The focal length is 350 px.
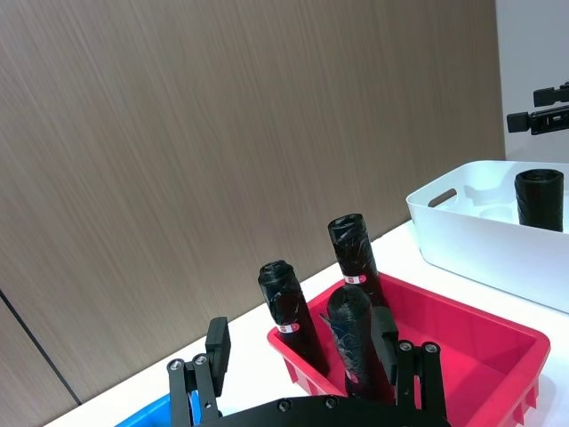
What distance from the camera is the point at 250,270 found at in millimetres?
602

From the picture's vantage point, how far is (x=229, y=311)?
1.965 ft

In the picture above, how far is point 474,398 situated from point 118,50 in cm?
58.2

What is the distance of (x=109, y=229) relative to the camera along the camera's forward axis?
49.0 centimetres

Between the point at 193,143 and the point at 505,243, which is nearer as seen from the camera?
the point at 505,243

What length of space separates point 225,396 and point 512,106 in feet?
2.740

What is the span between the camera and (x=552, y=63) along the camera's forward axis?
0.696 meters

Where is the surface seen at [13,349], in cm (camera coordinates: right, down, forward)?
(-36.2, 18.7, 46.1)

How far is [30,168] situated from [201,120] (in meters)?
0.228

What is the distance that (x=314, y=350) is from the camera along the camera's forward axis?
41.1 centimetres

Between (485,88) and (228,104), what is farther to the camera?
(485,88)

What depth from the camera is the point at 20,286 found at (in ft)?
1.485

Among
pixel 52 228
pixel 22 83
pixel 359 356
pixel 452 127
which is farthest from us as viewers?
pixel 452 127

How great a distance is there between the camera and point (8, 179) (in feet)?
1.407

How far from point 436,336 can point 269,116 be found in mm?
398

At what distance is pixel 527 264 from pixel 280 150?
1.252 ft

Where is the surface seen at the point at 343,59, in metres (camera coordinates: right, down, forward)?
(0.100, -0.259, 0.606)

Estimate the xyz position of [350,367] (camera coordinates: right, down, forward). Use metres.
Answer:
(0.055, 0.136, 0.298)

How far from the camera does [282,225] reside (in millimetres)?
614

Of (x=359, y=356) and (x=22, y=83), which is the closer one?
(x=359, y=356)

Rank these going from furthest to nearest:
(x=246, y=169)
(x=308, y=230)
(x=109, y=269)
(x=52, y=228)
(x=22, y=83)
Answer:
(x=308, y=230), (x=246, y=169), (x=109, y=269), (x=52, y=228), (x=22, y=83)

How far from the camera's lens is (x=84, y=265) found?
48.3cm

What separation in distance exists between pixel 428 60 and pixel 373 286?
1.600ft
